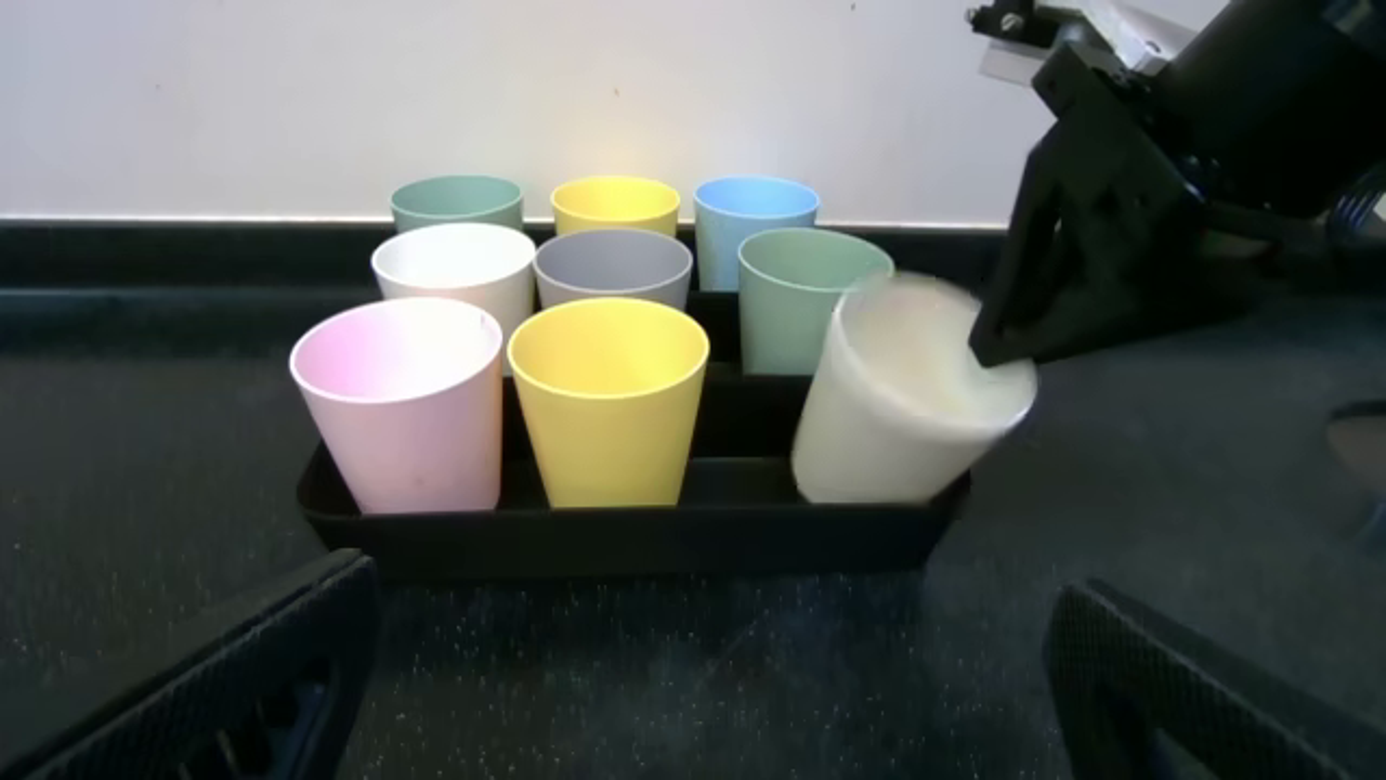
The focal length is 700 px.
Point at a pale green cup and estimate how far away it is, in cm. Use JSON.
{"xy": [802, 293], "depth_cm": 33.5}
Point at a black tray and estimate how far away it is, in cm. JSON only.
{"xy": [629, 538], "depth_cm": 27.9}
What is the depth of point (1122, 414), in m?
0.420
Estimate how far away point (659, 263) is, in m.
0.379
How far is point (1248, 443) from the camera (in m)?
0.402
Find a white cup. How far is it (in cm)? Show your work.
Pixel: (899, 401)
Opposite edges: (889, 500), (954, 287)
Size in the image = √((954 - 889)² + (500 - 287)²) = 223 px
Real size ≈ 8.6 cm
Depth = focal length · real size / size in the image = 700 · 8.6 / 223 = 27.0 cm
